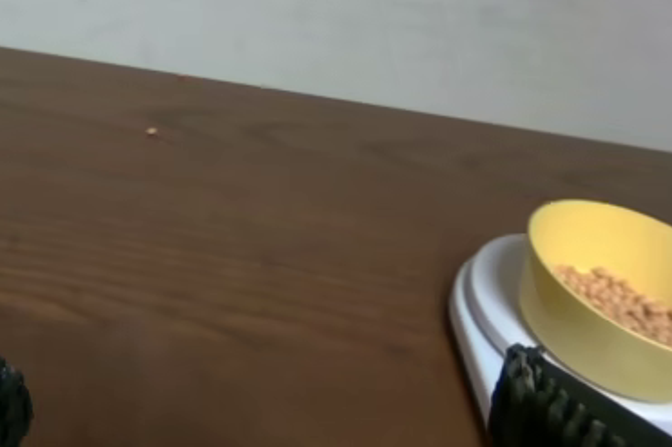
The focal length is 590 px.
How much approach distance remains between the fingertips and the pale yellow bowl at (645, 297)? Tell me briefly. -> Estimated 20.6cm.
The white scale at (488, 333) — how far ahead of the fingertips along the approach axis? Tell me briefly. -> Around 17.8cm to go.
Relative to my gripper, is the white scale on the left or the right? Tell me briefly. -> Right, I think.
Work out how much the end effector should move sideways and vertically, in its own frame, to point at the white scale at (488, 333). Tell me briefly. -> The gripper should go 12.0cm right and 13.9cm down.
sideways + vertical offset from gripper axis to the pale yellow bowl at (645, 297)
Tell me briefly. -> It's 22.2cm right and 13.7cm down.
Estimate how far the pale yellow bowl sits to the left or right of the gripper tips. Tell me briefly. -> Roughly 22.2cm right.
